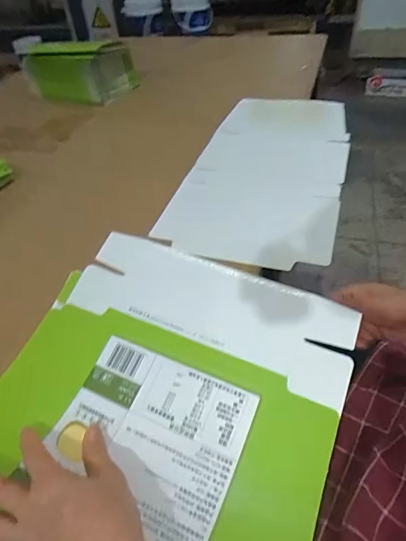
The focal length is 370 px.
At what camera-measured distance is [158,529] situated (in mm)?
264

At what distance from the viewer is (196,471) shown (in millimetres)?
299

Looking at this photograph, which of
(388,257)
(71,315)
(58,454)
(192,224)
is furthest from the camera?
(388,257)

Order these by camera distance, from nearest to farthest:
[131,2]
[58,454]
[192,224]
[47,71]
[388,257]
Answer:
[58,454], [192,224], [47,71], [388,257], [131,2]

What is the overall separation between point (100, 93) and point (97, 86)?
0.072 feet

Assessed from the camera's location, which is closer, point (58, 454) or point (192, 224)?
point (58, 454)

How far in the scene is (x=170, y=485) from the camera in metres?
0.290

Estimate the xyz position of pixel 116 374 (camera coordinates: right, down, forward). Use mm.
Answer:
(-83, 100, 351)

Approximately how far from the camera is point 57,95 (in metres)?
1.072

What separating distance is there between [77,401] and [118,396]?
38 mm

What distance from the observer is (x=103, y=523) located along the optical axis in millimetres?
230

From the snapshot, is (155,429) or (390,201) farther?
(390,201)

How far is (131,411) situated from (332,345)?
195mm

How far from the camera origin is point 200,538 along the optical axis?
0.263m

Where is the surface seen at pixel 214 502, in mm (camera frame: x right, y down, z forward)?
(9, 179, 282)

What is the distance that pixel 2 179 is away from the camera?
72.3 centimetres

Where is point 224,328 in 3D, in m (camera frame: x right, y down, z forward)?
(0.022, 0.057, 0.362)

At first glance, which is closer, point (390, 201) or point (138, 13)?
point (390, 201)

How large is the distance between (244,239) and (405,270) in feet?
3.304

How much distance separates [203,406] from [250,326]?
8.7 cm

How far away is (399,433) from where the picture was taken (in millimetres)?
375

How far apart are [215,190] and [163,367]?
461mm

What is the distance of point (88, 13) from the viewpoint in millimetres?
2356
